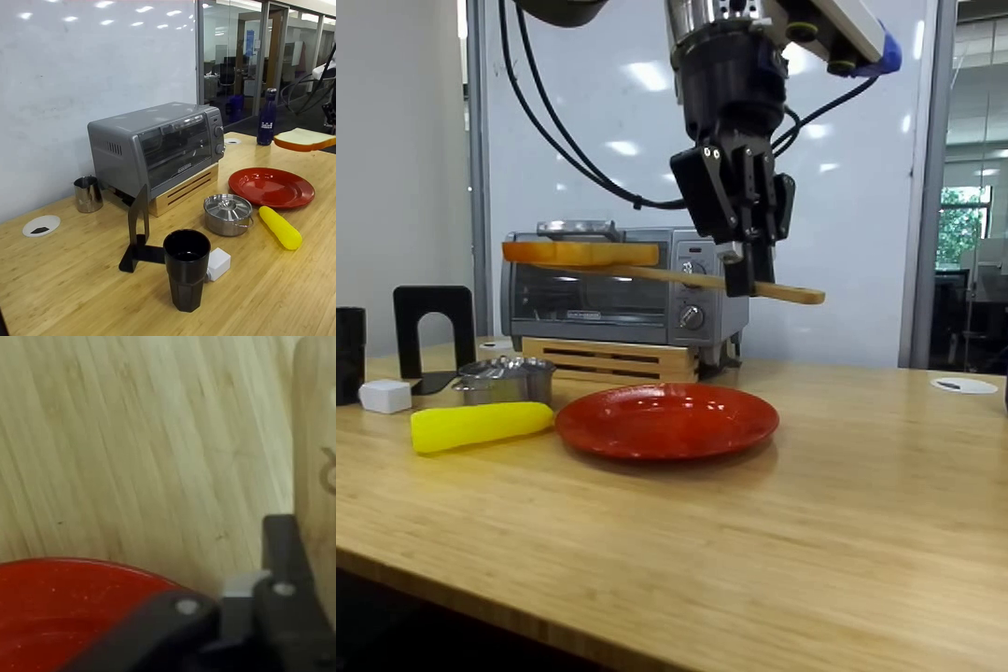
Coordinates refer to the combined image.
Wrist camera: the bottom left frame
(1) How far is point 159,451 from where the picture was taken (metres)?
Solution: About 0.345 metres
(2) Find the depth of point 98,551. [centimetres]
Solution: About 35.6 centimetres
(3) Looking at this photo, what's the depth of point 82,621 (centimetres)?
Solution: About 34.5 centimetres
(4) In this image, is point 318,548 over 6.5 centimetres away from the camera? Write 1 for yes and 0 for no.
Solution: 1
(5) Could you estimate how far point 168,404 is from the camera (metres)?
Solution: About 0.340 metres
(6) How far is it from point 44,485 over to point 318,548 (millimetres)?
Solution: About 213 millimetres
